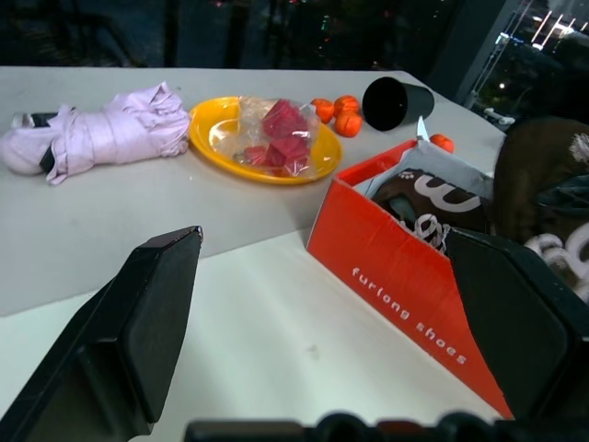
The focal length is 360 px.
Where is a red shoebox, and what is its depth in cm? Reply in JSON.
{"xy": [396, 271], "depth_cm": 26.9}
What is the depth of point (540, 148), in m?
0.247
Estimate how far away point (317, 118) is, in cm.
49.4
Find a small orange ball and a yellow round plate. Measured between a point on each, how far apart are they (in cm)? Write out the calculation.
Small orange ball: pixel (348, 122), depth ≈ 53.8 cm
Yellow round plate: pixel (215, 115), depth ≈ 46.4 cm
Difference in the image plane ≈ 18.1 cm
Depth difference = 53.8 - 46.4 = 7.4 cm
Total distance = √(difference in the image plane² + depth difference²) = √(18.1² + 7.4²) = 19.6 cm
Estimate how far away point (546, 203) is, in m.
0.242
